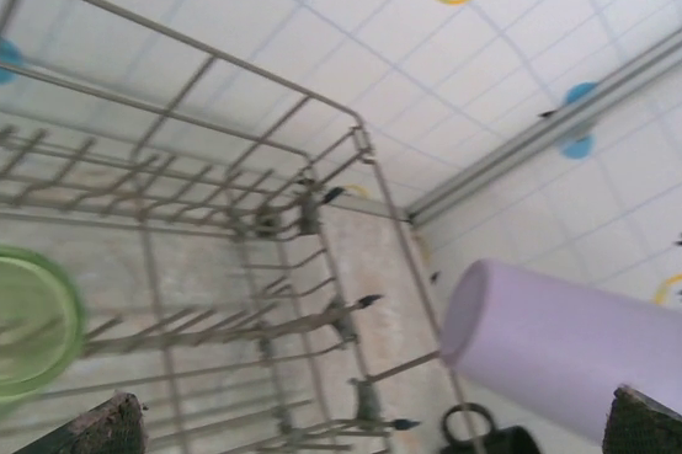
**Question:** From the viewpoint of someone looking out from the camera, is the green cup at column 30, row 305 on their right or left?
**Answer:** left

**Question:** If the gripper slid straight sideways into the green cup at column 30, row 305, which side of the green cup at column 30, row 305, as the camera sees it, would not take the hit, left or right?
**Answer:** left

